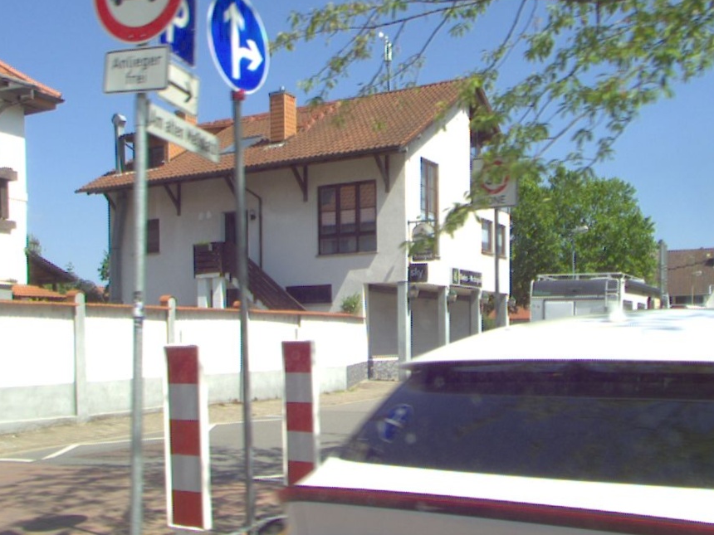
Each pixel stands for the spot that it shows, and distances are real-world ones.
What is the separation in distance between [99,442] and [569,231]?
160 ft

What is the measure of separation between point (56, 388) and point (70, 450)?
288cm

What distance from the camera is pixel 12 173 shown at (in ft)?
52.8

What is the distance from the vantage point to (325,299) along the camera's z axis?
2682cm

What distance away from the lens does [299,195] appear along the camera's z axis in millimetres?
27515

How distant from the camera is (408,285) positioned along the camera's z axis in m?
25.3

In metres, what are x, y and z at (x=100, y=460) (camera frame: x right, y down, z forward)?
(-3.16, 2.30, 9.89)

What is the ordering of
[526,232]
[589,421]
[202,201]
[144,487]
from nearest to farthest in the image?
[589,421], [144,487], [202,201], [526,232]

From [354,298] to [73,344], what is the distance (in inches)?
511

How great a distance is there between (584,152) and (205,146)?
3.14m

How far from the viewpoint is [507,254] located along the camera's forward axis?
3320 cm

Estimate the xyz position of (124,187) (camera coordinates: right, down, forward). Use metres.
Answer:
(-8.48, -2.74, 30.08)

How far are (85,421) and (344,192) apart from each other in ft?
48.2

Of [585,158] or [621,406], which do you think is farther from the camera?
[585,158]

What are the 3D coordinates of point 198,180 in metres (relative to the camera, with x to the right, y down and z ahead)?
(-5.50, -2.85, 28.61)

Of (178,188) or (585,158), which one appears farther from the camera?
(178,188)

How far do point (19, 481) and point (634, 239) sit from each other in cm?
4974

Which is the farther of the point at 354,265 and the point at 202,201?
the point at 202,201

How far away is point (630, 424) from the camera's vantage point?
2.04 metres

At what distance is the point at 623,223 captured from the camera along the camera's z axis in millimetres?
55351

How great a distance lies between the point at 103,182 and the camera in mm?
30901

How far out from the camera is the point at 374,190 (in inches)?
1045

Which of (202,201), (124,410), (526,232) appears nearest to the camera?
(124,410)
